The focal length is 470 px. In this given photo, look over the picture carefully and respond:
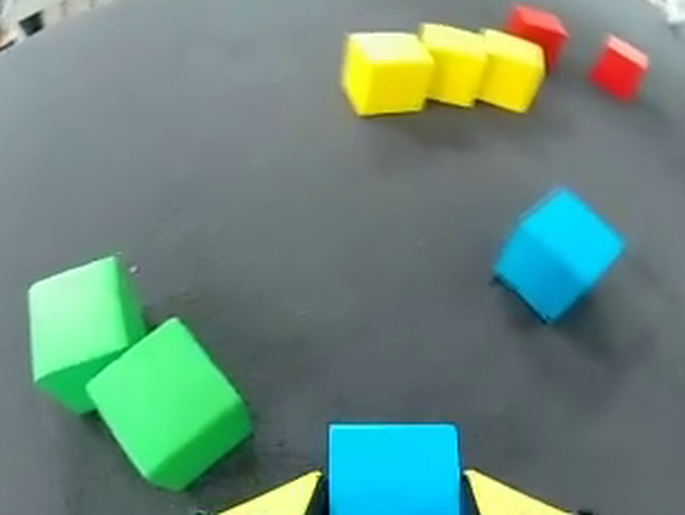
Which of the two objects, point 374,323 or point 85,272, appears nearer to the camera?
point 85,272

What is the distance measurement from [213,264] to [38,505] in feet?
0.334

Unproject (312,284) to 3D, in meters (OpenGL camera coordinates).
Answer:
(-0.010, -0.009, -0.159)

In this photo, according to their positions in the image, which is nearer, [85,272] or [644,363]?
[85,272]

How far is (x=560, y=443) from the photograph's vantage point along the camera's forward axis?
0.131 metres

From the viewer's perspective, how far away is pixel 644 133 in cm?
24.4

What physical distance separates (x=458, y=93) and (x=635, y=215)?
0.108 metres

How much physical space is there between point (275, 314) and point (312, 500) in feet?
0.234

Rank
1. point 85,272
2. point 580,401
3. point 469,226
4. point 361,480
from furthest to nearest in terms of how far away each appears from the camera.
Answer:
point 469,226 → point 580,401 → point 85,272 → point 361,480

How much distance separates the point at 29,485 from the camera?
0.357 ft

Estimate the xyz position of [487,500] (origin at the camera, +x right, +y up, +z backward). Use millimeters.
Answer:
(27, -47, -79)

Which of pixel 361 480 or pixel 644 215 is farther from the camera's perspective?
pixel 644 215

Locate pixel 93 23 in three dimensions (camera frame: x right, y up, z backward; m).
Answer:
(-0.178, 0.166, -0.263)

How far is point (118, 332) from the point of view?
0.110 m

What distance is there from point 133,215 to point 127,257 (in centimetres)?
2.0

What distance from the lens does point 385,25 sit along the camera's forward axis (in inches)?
10.80

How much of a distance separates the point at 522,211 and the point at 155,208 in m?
0.150

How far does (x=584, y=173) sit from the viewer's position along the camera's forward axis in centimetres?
21.0

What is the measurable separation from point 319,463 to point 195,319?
0.061 metres

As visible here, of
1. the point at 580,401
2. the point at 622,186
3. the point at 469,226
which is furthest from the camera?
the point at 622,186

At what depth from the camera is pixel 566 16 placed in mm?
338

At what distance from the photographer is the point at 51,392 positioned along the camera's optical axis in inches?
4.20

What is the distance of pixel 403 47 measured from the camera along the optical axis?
0.654ft
